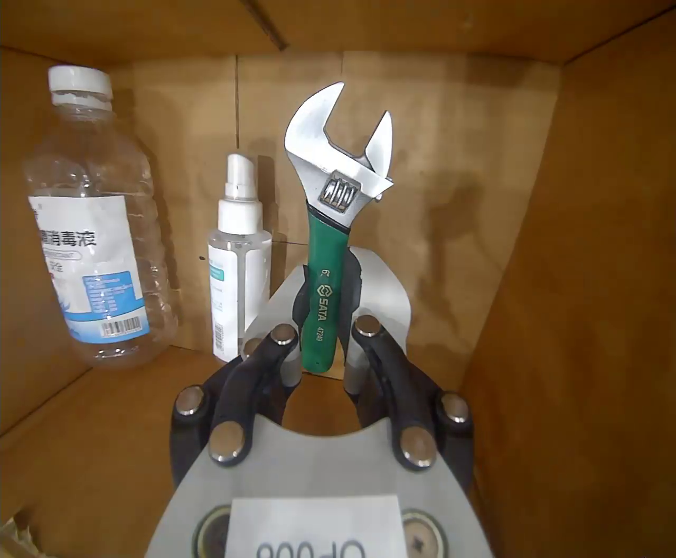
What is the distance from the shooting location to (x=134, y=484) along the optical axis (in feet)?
0.40

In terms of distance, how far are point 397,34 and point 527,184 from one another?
0.343 ft

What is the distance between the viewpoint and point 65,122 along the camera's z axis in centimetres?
12.3

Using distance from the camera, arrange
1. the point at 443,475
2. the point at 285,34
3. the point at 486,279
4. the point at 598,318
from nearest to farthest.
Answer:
the point at 443,475, the point at 598,318, the point at 285,34, the point at 486,279

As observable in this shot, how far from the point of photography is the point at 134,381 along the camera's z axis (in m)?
0.18

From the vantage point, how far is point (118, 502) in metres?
0.11

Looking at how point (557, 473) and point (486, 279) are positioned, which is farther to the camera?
point (486, 279)

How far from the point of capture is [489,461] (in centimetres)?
14.1

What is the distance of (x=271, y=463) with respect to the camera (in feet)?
0.17

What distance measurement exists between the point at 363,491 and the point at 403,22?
0.527ft

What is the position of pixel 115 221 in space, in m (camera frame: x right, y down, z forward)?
(-0.122, -0.027, 0.138)

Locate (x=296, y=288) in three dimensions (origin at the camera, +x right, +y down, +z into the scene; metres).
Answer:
(-0.015, 0.009, 0.108)

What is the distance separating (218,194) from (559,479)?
0.768 feet

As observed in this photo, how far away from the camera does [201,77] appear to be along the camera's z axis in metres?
0.14

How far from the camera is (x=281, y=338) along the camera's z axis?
0.268ft

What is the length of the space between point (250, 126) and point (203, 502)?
171 mm

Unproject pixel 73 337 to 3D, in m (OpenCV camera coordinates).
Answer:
(-0.168, 0.045, 0.153)

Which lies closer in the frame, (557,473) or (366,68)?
(557,473)

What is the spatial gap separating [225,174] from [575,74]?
0.20 metres

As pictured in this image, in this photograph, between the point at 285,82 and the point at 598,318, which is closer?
the point at 598,318

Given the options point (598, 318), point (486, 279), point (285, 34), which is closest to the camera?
point (598, 318)

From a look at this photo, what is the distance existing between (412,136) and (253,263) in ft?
0.39

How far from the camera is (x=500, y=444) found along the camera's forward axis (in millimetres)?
134
